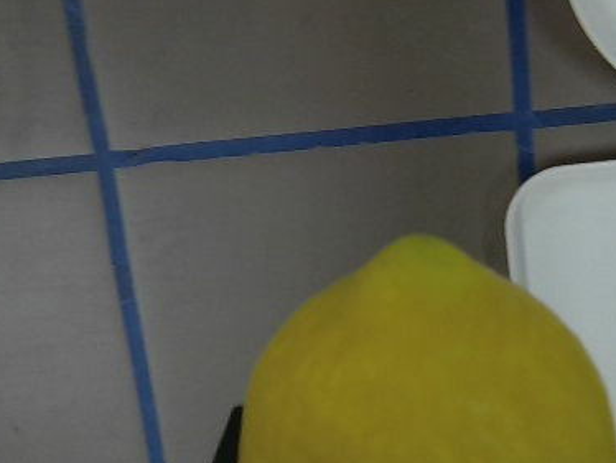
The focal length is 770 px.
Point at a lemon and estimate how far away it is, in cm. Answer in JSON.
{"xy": [430, 422], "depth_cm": 9.7}
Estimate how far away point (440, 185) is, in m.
0.436
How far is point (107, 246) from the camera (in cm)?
44.7
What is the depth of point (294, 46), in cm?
42.0
